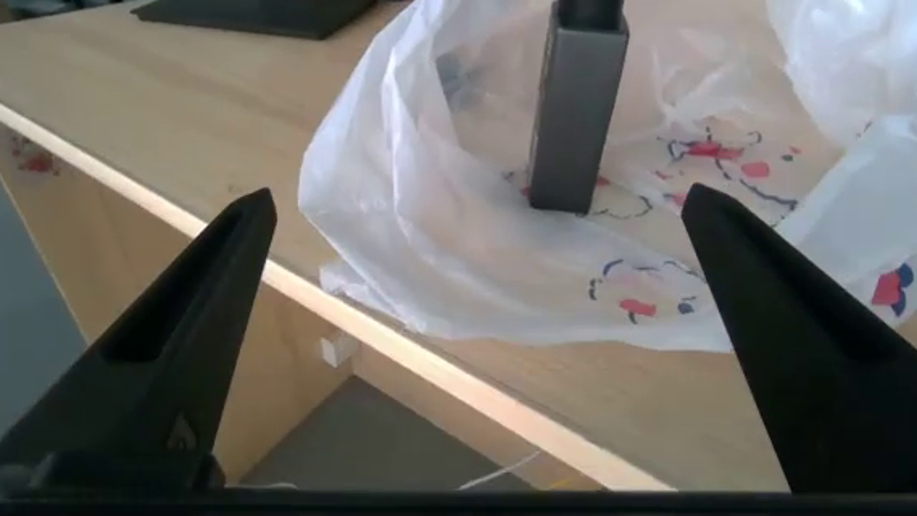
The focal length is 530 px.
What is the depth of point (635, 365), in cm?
20.0
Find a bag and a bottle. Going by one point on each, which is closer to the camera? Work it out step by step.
Bag: pixel (788, 105), depth: about 33.4 cm
Bottle: pixel (587, 39), depth: about 22.6 cm
Depths: 22.6 < 33.4
Closer: bottle
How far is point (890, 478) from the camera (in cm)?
6.7
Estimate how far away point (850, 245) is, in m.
0.166
